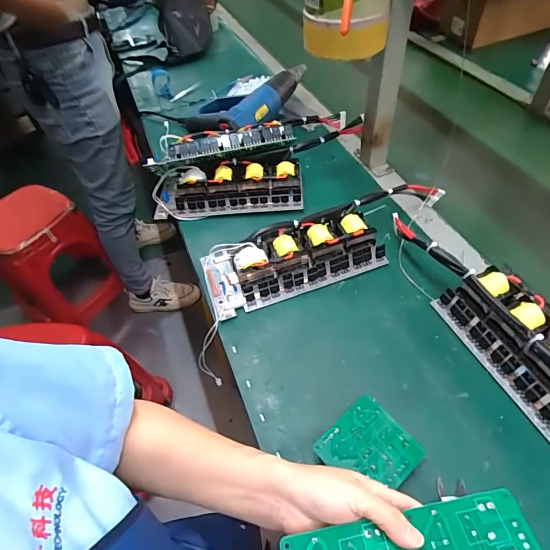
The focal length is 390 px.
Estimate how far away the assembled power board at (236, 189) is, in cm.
75.2
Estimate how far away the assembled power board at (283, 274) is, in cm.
63.5
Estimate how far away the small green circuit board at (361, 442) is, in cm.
44.6
